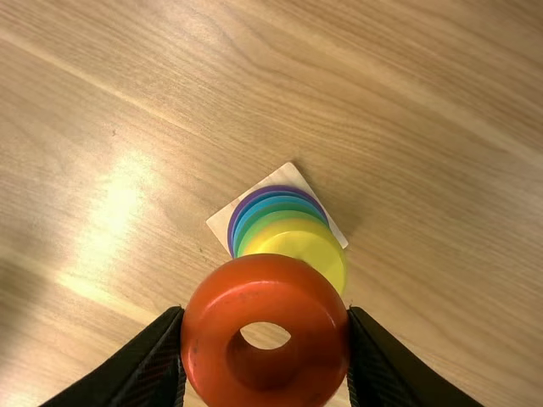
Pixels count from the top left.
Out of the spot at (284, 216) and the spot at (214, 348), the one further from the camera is the spot at (284, 216).
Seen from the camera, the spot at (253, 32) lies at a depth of 10.5 inches.
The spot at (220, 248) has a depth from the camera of 11.2 inches.
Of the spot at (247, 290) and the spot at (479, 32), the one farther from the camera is the spot at (479, 32).
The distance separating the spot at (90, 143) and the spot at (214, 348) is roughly 9.6 inches.
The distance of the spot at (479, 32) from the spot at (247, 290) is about 12.2 inches.
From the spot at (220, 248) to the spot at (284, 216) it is 5.3 inches.
